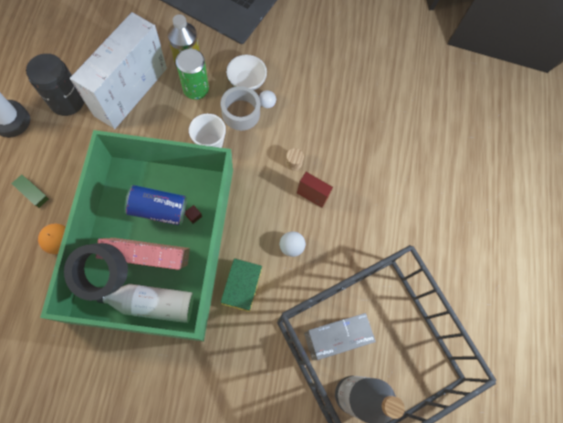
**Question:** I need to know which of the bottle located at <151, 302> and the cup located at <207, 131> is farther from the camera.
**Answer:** The cup, it's more distant.

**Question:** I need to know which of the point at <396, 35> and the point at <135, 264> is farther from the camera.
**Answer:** The point at <396, 35>, it's more distant.

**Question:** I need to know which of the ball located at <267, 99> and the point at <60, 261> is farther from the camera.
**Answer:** The ball located at <267, 99>, it's more distant.

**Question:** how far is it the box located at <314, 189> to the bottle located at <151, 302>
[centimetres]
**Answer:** Roughly 42.0 centimeters in a straight line.

